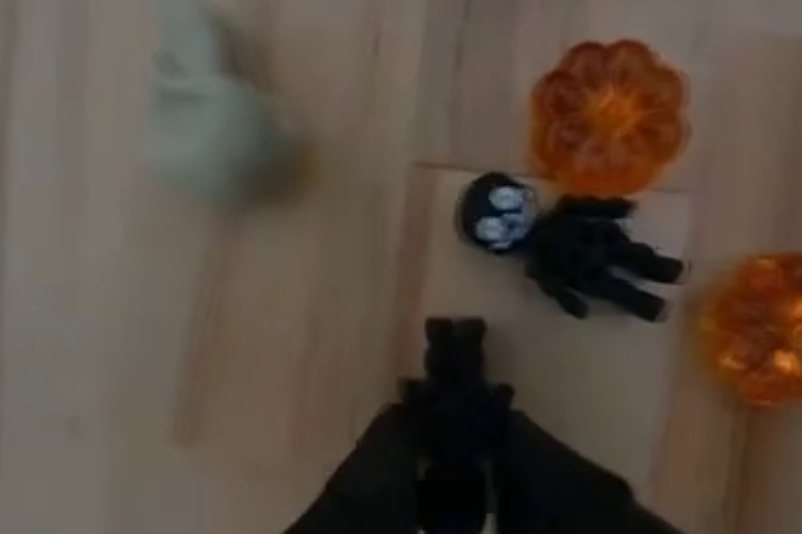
| required jaw opening for the orange Halloween decoration @ x=611, y=130 (centimetres) | 2.2 |
| the orange Halloween decoration @ x=611, y=130 camera distance (centimetres) | 9.5 |
